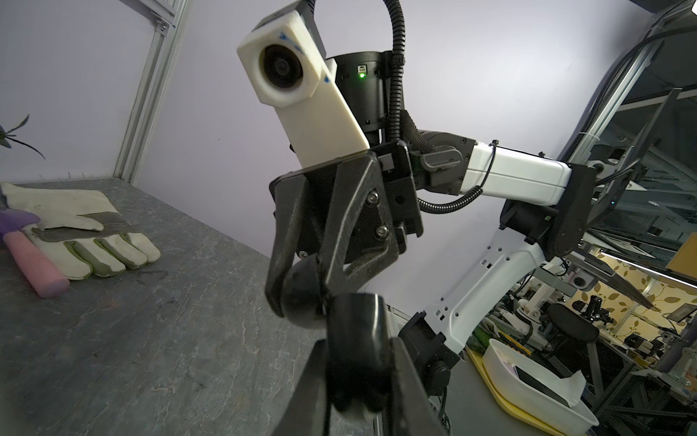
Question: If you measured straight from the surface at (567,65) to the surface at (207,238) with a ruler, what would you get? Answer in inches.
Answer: 37.9 in.

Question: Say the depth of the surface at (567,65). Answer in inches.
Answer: 23.9 in.

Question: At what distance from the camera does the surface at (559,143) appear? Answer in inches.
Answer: 25.2 in.

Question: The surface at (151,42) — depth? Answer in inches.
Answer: 22.9 in.

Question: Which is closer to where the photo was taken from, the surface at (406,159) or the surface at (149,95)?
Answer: The surface at (406,159).

